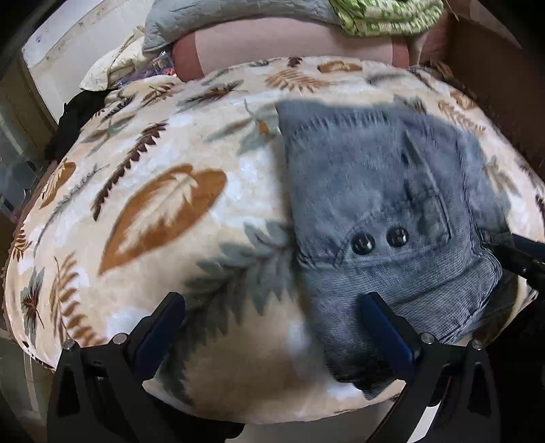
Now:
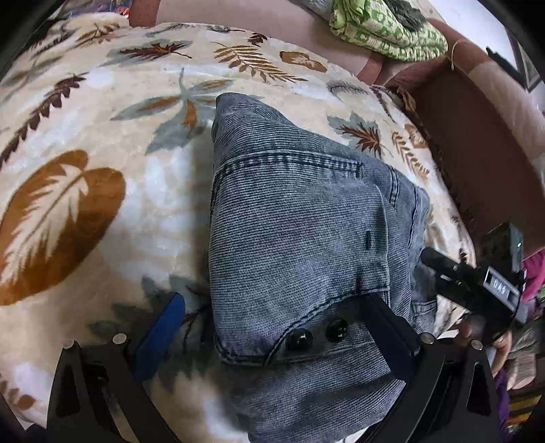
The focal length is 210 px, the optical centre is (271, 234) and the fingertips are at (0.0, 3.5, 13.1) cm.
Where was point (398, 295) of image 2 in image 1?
[452, 203]
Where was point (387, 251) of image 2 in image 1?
[426, 165]
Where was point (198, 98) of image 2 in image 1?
[265, 116]
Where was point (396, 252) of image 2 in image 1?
[439, 169]
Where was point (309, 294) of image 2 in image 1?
[363, 203]
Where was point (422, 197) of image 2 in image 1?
[464, 134]
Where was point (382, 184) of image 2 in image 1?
[413, 124]
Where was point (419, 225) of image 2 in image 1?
[469, 158]
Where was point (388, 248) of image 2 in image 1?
[425, 162]
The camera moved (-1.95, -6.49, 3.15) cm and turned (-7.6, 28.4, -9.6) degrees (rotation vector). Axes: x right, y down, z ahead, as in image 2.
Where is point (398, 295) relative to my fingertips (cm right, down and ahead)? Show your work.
Same point in image 1: (452, 203)
Lens distortion: too large to triangulate
Estimated depth ~ 11.1 cm
Right of the camera ~ 8.1 cm
Down from the camera ~ 3.9 cm
From the fingertips = (right, down, depth) - fingertips = (8.1, 3.9, 11.1) - (0.0, 3.5, 13.1) = (8.1, 0.4, -2.0) cm
Between the fingers? no
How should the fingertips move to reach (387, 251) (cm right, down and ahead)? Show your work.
Same point in image 1: (426, 165)
Lens distortion: too large to triangulate
Estimated depth ~ 11.1 cm
Right of the camera ~ 6.9 cm
Down from the camera ~ 1.1 cm
From the fingertips = (right, down, depth) - fingertips = (6.9, 1.1, 11.1) - (0.0, 3.5, 13.1) = (6.9, -2.4, -2.0) cm
Between the fingers? no
